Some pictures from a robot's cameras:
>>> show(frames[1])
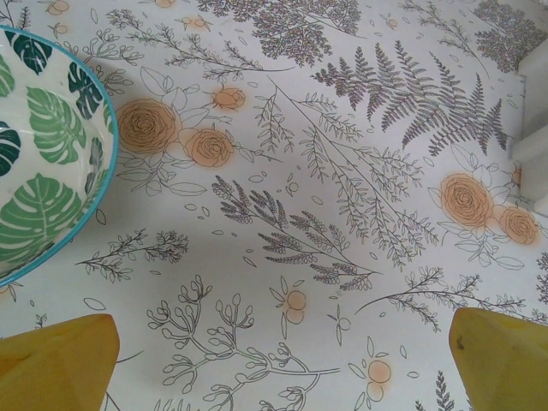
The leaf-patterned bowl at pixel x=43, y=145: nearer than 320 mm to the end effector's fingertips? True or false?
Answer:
True
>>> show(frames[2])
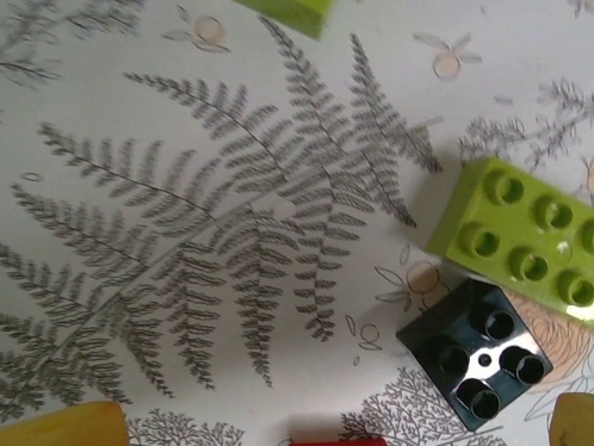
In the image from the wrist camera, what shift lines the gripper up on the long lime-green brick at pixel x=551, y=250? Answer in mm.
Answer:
62 mm right / 14 mm up
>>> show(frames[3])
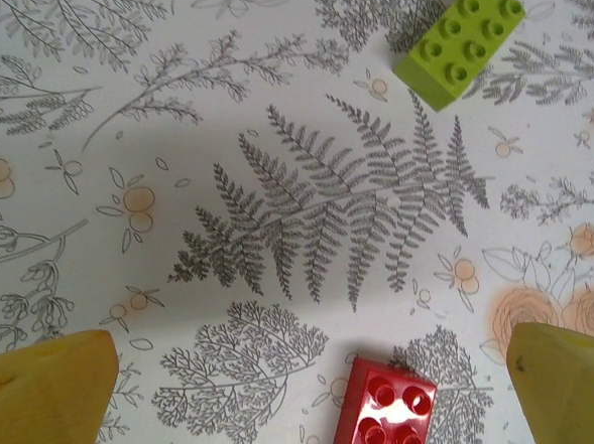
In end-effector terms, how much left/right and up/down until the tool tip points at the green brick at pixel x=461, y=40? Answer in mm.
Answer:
72 mm right / 60 mm up
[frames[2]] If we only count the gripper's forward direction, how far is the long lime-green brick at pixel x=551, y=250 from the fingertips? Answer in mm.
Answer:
About 50 mm
